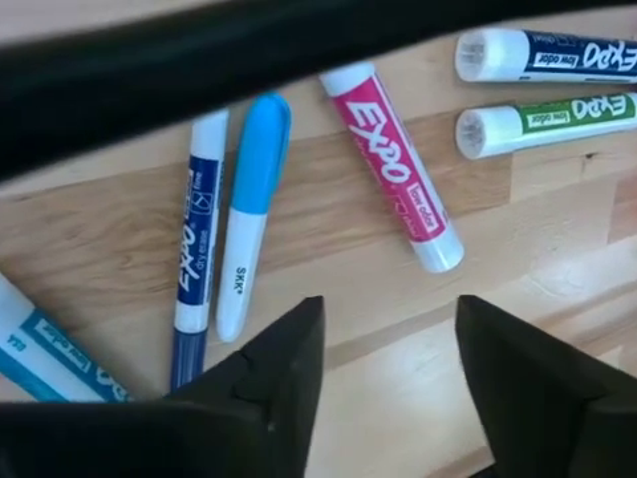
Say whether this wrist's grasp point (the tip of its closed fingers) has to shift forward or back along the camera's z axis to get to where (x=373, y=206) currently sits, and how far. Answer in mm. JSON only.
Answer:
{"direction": "forward", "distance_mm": 58}

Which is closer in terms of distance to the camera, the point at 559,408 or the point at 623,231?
the point at 559,408

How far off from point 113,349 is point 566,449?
0.14m

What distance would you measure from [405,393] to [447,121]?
0.13 m

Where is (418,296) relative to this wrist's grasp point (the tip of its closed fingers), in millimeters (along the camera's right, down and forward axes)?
(26, 6, 83)

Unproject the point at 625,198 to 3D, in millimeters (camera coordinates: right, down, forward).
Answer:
(166, -22, 217)

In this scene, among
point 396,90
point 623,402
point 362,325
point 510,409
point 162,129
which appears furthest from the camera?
point 362,325

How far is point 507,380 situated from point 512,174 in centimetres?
13.1

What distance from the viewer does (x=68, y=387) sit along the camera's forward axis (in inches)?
5.30

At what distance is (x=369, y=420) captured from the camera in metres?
0.21

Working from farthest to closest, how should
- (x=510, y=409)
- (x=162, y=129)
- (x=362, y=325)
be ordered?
(x=362, y=325) → (x=162, y=129) → (x=510, y=409)

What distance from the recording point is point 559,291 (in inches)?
8.93

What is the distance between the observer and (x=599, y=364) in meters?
0.07

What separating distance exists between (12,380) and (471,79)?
17.3 centimetres

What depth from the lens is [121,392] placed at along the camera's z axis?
0.483ft

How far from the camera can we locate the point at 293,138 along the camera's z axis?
0.14 metres

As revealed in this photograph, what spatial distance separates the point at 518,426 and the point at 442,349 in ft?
0.46

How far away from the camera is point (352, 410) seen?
0.668 feet

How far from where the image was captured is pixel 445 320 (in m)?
0.20

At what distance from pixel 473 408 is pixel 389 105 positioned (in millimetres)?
186

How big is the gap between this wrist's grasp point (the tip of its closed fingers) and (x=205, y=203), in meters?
0.07

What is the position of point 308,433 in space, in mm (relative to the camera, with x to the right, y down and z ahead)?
(-2, 39, 87)

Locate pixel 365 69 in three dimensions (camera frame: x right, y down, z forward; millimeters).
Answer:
(14, -50, 128)

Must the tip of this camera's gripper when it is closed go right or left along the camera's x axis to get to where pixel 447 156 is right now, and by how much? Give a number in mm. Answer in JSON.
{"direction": "right", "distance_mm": 32}

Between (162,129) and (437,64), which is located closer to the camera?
(162,129)

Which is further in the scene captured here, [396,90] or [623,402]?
[396,90]

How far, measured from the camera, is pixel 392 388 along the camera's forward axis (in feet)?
0.68
